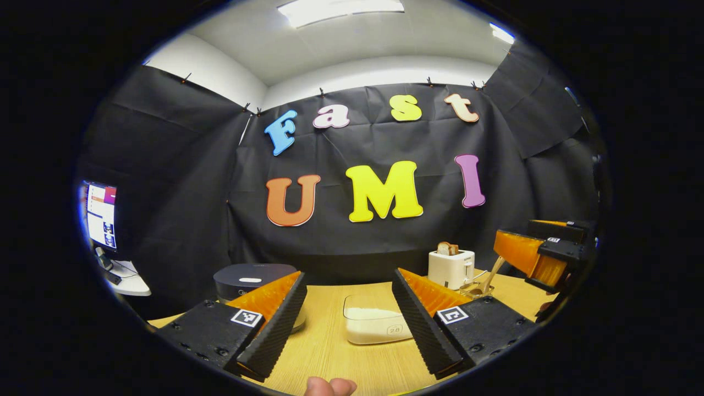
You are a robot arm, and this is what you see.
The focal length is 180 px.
> Depth check: which is nearer the camera, the toaster located at (451,268) or point (401,274)?
point (401,274)
> Depth check: which is nearer the camera, point (243,261) or point (461,230)?
point (461,230)
> Depth check: which is nearer the camera, point (387,285) or point (250,115)?
point (387,285)
> Between the toaster located at (451,268) and point (387,285), what's the distance (mm)? Just the number.
315
> Depth estimate for point (500,201), please. Give it in mm. Just the number.
606
> Say how far point (461,230) is from point (482,181). Give it in mm. Just the number.
288
> need distance point (401,274) to point (500,201)
Give it in mm. Just the number.
827
